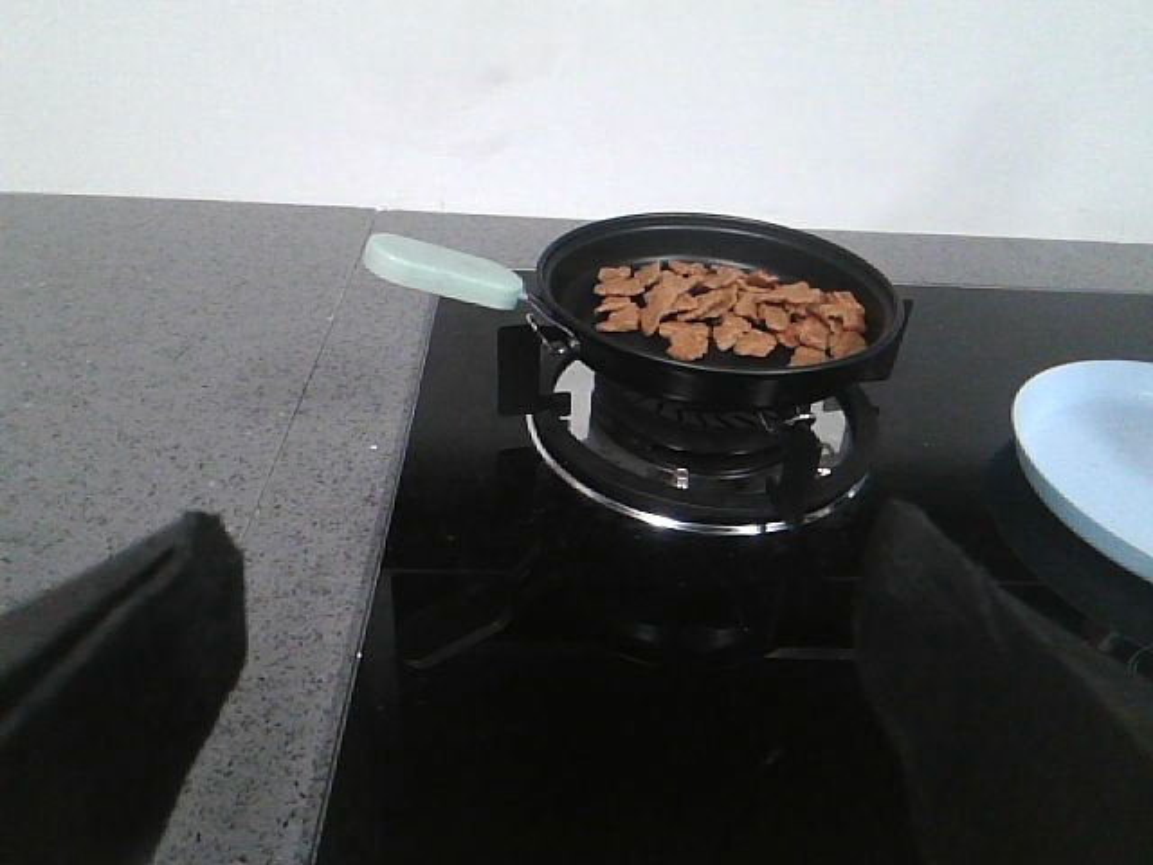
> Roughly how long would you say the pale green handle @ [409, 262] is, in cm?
6.4 centimeters
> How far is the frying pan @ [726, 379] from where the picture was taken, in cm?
34.3 centimeters
